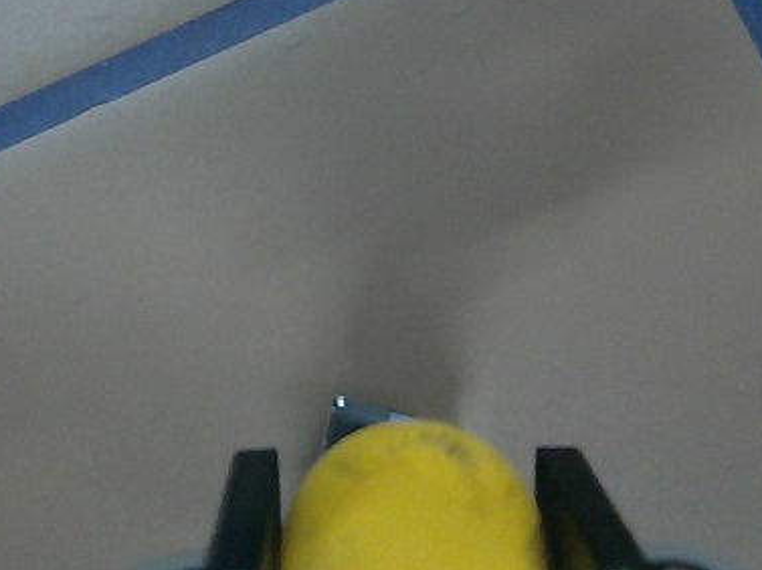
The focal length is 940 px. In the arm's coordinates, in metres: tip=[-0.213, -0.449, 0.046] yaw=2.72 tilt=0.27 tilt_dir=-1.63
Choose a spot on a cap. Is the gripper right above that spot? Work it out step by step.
Cap: pixel (411, 540)
Where the gripper would land: (404, 506)
Gap right in the image ≈ 0.002 m
Gap up in the image ≈ -0.004 m
Image right, in the arm's axes = (cos(yaw), sin(yaw)) = (cos(2.72), sin(2.72)) = (-0.912, 0.409)
Image up, in the arm's axes = (-sin(yaw), cos(yaw)) = (-0.409, -0.912)
Move = gap right · image right + gap up · image up = 0.002 · (-0.912, 0.409) + (-0.004) · (-0.409, -0.912) = (0.000, 0.004) m
New position = tip + move = (-0.213, -0.449) + (0.000, 0.004) = (-0.213, -0.445) m
Distance to move = √(0.000² + 0.004²) = 0.004 m
Lined up (within 0.02 m)? 0.004 < 0.02, so yes
